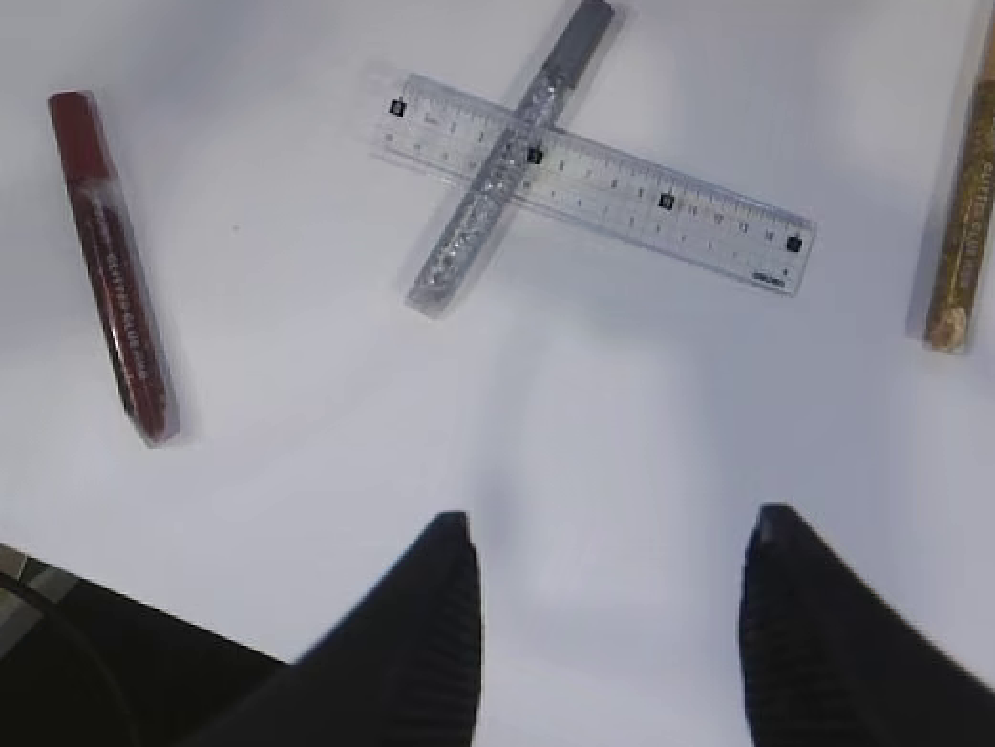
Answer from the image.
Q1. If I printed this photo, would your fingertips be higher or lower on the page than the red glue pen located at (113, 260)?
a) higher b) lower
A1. b

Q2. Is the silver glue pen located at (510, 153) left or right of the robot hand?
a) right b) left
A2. b

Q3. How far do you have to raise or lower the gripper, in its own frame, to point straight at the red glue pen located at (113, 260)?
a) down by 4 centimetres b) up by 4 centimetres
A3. a

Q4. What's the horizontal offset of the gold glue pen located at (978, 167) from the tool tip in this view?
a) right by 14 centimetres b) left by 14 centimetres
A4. a

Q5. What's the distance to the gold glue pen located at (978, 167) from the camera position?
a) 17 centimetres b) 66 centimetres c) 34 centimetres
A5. c

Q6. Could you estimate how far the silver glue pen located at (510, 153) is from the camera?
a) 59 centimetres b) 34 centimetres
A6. b

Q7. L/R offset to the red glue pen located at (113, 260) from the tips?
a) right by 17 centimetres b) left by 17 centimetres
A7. b

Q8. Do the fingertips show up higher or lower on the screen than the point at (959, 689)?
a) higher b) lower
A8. a

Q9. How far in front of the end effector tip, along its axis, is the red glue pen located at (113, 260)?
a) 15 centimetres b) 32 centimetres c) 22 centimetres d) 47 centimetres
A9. c

